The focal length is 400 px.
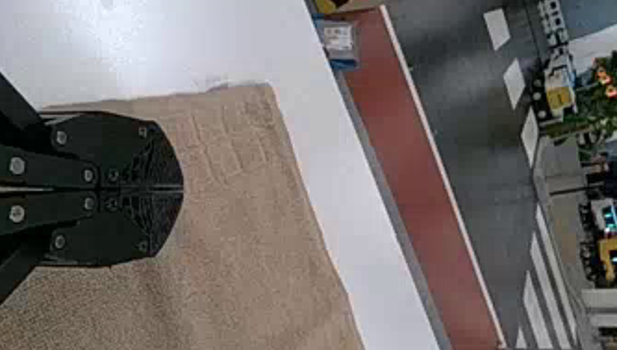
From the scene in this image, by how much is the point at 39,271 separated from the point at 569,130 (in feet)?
29.055

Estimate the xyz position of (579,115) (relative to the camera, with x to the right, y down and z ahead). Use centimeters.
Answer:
(515.8, -112.9, 751.4)

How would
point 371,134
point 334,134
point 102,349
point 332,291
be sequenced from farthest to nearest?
point 371,134 → point 334,134 → point 332,291 → point 102,349

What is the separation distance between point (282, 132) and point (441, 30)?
401.3 centimetres

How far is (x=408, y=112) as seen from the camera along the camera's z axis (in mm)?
2758

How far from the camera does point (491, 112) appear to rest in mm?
4907

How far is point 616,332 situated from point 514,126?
407.9 cm

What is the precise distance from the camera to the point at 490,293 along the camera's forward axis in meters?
3.287

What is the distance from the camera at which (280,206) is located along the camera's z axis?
13.50 inches

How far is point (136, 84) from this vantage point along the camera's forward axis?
280 millimetres

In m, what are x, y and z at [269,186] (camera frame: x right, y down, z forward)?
(-0.032, 0.010, 0.339)

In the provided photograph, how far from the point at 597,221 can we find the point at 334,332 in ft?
35.032

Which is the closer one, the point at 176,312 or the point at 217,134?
the point at 176,312

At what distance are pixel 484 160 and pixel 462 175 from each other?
2.889 ft

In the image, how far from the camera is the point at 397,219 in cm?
226.5

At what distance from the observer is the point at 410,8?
3308mm

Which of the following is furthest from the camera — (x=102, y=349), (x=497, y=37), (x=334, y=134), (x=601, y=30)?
(x=601, y=30)

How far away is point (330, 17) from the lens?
219.8 cm

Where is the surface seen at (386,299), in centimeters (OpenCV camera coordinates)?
(9.0, 14.3, 45.6)

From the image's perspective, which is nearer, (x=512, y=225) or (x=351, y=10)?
(x=351, y=10)

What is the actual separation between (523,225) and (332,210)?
205.24 inches

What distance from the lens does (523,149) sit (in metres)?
6.012
